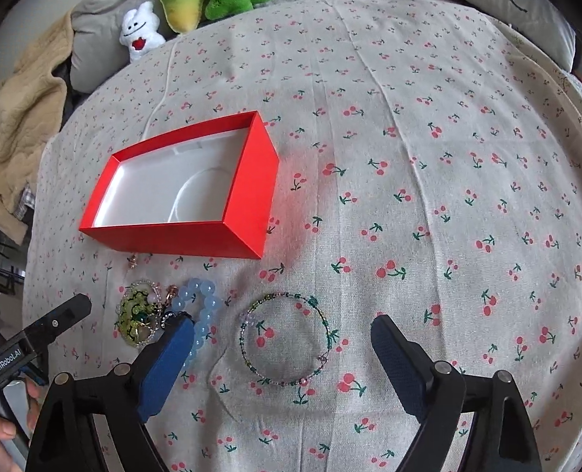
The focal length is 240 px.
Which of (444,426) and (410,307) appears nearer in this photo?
(444,426)

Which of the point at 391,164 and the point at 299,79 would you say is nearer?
the point at 391,164

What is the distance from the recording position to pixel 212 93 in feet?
0.795

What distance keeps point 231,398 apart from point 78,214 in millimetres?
304

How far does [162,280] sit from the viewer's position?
0.602 ft

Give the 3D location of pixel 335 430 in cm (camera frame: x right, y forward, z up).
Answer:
(2.8, 10.9, -11.5)

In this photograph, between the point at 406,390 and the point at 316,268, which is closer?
the point at 406,390

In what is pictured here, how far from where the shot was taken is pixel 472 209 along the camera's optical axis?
0.148m

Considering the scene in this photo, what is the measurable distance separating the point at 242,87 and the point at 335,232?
202 mm

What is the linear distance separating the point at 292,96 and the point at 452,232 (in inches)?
7.67

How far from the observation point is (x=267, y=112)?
224 millimetres

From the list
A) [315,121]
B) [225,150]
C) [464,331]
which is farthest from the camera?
[315,121]

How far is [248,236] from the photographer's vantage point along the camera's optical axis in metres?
0.147

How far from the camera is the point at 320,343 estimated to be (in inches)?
5.49

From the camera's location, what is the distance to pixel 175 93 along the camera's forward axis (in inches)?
10.66

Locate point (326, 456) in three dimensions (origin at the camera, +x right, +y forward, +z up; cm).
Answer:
(2.3, 10.2, -13.5)

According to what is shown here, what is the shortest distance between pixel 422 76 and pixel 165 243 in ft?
1.049

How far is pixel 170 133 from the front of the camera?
0.179 metres

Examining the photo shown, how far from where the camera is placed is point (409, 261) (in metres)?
0.147

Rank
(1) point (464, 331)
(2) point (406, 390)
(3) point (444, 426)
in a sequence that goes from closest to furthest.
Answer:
(3) point (444, 426) < (2) point (406, 390) < (1) point (464, 331)

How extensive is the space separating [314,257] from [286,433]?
11.7 centimetres

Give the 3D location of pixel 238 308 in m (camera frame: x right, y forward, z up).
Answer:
(-0.036, 0.162, -0.050)

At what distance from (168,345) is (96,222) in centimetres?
18.2
